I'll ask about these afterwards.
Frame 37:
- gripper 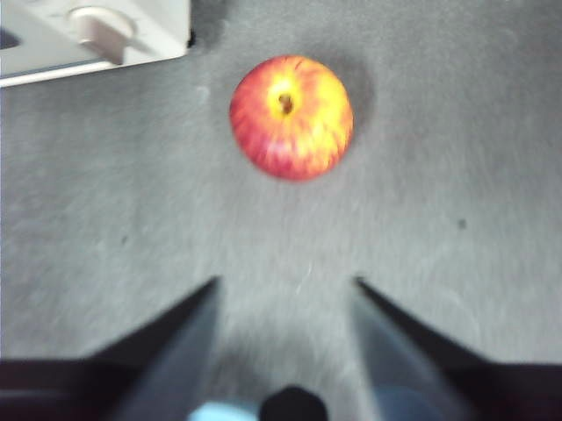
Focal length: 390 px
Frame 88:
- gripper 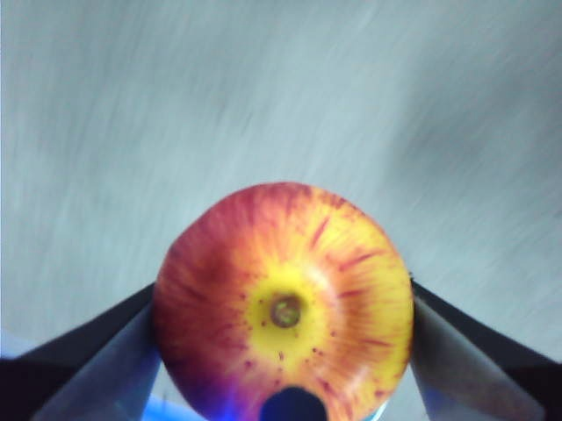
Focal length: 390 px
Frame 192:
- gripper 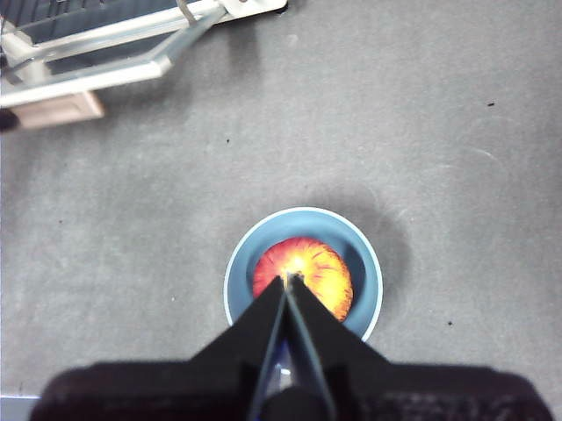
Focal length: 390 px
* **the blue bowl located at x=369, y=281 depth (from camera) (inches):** 11.7
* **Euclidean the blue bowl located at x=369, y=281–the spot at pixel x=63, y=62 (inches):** 19.7
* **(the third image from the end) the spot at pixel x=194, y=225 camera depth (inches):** 11.8
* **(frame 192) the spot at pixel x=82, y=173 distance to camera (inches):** 18.4
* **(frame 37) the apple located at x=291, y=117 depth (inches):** 8.9
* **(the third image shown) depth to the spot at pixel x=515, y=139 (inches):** 12.7
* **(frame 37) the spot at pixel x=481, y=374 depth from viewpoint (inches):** 2.4
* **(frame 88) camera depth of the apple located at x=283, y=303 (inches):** 3.6
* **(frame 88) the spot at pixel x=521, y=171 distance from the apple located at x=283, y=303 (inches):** 10.7
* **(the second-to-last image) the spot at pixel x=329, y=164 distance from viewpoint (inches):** 12.5
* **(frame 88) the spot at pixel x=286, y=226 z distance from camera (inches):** 3.7
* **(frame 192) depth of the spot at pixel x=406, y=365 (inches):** 2.3
